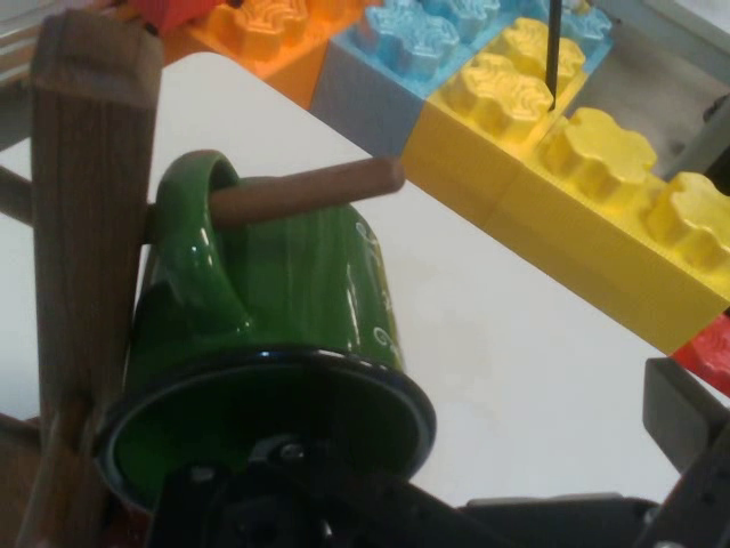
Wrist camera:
depth of the brown wooden mug tree at 86,228
Report lengths in cm.
15.5
At what distance from the camera does the spot at 452,354 appear? Report lengths in cm.
52.4
How far away from the viewer does the glossy green ceramic mug at 275,331 sit? Report lengths in cm.
16.8
If you stretched a string from the glossy green ceramic mug at 275,331 straight to the brown wooden mug tree at 86,228, how long would it be? Report lengths in cm.
4.9
What depth would a depth sensor at the camera report for the spot at 341,263? Report lengths in cm.
19.5
which one closer to camera, the spot at 98,397 or the spot at 589,405?
spot at 98,397
Range to the spot at 6,470? Report lengths in cm.
36.2
